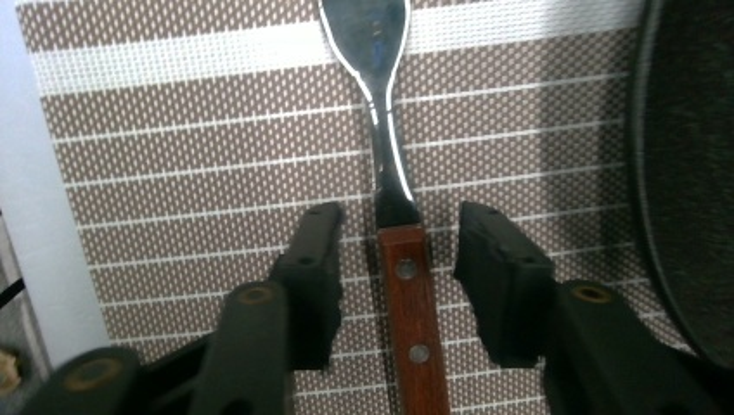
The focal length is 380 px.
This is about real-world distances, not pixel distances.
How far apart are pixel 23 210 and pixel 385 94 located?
0.367ft

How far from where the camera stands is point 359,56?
0.330 feet

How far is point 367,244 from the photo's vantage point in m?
0.115

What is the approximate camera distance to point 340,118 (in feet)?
0.349

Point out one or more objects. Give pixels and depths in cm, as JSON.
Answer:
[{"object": "reddish wooden handle", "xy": [412, 315], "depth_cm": 9.4}, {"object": "placemat", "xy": [172, 173], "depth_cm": 10.9}]

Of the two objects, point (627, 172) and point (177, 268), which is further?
point (177, 268)

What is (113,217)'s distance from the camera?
112mm

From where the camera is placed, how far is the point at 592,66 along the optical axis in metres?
0.104

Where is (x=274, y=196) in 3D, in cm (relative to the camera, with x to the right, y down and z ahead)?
(-2.7, -0.3, 11.1)

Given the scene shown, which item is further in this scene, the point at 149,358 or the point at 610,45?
the point at 149,358

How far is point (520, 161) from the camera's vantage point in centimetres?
11.0

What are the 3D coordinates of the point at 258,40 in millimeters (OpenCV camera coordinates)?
(-29, -45, 101)

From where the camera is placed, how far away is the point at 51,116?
10.4cm

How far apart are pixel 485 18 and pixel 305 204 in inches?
2.83

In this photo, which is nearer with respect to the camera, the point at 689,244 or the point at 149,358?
the point at 689,244

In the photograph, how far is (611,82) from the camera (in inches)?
4.15

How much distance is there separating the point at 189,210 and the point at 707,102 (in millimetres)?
141

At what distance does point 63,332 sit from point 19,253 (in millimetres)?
29
